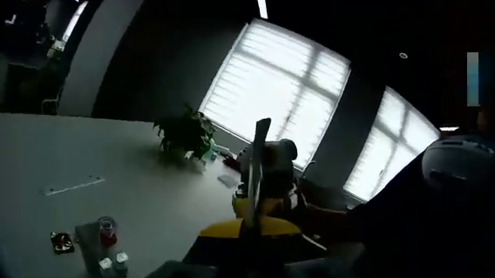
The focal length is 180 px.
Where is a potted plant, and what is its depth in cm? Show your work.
Position in the image: (188, 132)
Opposite edges: (176, 116), (197, 159)
Size in the image = √((197 − 176)² + (159 − 116)²) = 48 px
Real size ≈ 30.2 cm
Distance = focal length × real size ÷ size in the image = 180 × 30.2 ÷ 48 = 113.2 cm
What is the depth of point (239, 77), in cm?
263.9
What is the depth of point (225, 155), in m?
1.821
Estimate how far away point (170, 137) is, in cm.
104.0
